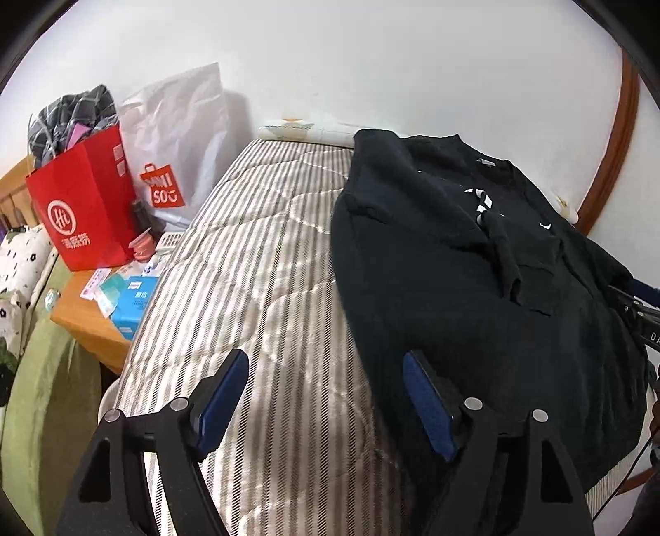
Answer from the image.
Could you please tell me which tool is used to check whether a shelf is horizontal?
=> A spirit level
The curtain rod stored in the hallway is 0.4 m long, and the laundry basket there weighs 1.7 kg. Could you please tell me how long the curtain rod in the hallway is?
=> 0.4 m
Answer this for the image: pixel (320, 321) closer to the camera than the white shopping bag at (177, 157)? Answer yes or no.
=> yes
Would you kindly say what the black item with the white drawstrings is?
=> It is a black sweatshirt.
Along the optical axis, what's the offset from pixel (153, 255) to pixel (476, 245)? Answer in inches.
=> -6.8
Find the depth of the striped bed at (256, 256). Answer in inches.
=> 8.2
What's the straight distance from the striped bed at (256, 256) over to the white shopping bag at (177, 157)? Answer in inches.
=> 11.1
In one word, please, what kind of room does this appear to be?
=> Bedroom
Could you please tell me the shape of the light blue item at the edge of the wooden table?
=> Rectangular, like a box
